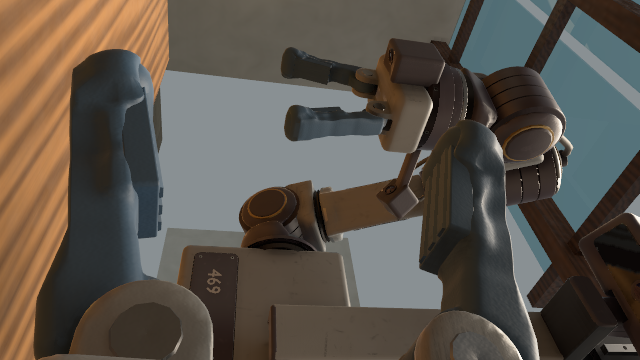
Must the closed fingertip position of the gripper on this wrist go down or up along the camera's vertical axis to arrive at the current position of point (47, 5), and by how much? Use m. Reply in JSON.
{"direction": "up", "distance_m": 0.222}

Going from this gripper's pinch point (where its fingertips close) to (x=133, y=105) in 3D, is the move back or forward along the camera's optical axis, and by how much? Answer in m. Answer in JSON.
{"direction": "back", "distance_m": 0.026}

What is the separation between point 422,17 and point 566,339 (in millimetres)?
5063

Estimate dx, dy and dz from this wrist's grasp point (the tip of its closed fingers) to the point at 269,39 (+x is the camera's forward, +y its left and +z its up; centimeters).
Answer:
(497.7, 55.0, 152.8)

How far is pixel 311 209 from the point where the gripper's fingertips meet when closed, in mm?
524

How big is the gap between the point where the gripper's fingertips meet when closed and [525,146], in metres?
0.28

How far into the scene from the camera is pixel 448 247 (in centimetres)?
10.0

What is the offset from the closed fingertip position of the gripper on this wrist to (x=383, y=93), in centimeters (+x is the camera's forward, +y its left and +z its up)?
(22.9, -5.3, 5.0)

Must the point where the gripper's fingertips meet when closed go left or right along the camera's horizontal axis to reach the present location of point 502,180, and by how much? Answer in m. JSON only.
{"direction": "right", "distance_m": 0.049}

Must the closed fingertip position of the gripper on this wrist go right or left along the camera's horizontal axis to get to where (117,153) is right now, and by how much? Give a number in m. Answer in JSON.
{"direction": "left", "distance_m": 0.032}

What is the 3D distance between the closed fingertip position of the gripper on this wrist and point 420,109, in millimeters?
217

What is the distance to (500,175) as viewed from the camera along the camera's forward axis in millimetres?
113

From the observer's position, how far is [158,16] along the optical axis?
1.44 m

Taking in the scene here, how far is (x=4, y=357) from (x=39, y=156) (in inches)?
10.37

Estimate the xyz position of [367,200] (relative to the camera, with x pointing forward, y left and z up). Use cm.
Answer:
(63.3, -6.5, -2.8)

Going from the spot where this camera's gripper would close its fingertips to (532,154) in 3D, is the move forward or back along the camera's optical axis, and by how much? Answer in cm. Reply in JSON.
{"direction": "forward", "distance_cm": 24.2}

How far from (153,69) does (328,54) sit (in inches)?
159.38

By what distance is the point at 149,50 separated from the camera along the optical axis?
134.2 cm

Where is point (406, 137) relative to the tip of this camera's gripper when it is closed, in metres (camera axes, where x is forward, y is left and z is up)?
(0.216, -0.068, 0.015)

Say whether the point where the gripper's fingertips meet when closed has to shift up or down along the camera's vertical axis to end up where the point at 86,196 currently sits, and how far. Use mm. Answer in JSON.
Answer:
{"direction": "down", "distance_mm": 18}
